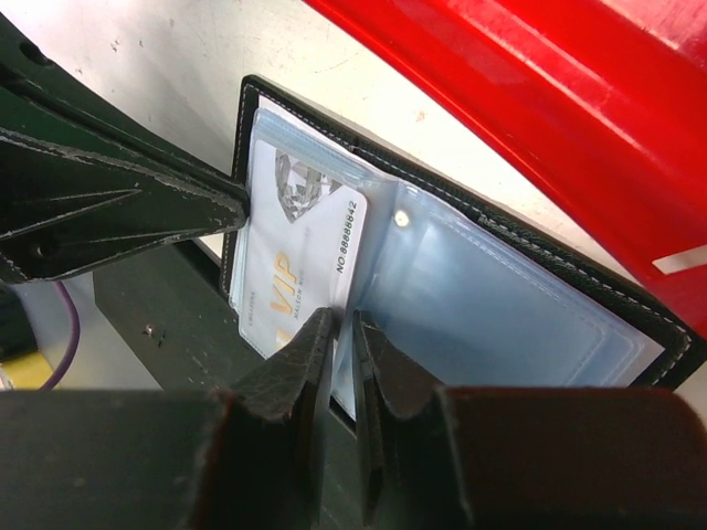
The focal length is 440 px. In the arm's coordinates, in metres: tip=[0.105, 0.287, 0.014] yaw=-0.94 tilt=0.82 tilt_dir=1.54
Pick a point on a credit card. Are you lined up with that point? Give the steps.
Credit card: at (301, 240)
Going straight down, the gripper lands at: (362, 306)
Gap right in the picture ≈ -0.023 m
Gap up in the picture ≈ 0.022 m
Picture right, in the arm's axes = (cos(yaw), sin(yaw)) = (cos(-0.94), sin(-0.94)) = (0.590, -0.808)
Picture up, in the arm's axes = (-sin(yaw), cos(yaw)) = (0.808, 0.590)
Move = gap right × picture right + gap up × picture up = -0.023 × (0.590, -0.808) + 0.022 × (0.808, 0.590) = (0.004, 0.032) m
New position = tip + move = (0.105, 0.287) + (0.004, 0.032) = (0.109, 0.319) m
Distance to move = √(0.004² + 0.032²) = 0.032 m
Lined up (within 0.02 m)? 0.032 ≥ 0.02, so no
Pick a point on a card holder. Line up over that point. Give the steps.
Card holder: at (470, 289)
Going straight down, the gripper lands at: (362, 306)
Gap right in the picture ≈ 0.040 m
Gap up in the picture ≈ 0.021 m
Picture right, in the arm's axes = (cos(yaw), sin(yaw)) = (cos(-0.94), sin(-0.94)) = (0.590, -0.808)
Picture up, in the arm's axes = (-sin(yaw), cos(yaw)) = (0.808, 0.590)
Move = gap right × picture right + gap up × picture up = 0.040 × (0.590, -0.808) + 0.021 × (0.808, 0.590) = (0.041, -0.020) m
New position = tip + move = (0.105, 0.287) + (0.041, -0.020) = (0.146, 0.267) m
Distance to move = √(0.041² + (-0.020)²) = 0.046 m
Lined up before moving (within 0.02 m)? 0.046 ≥ 0.02, so no
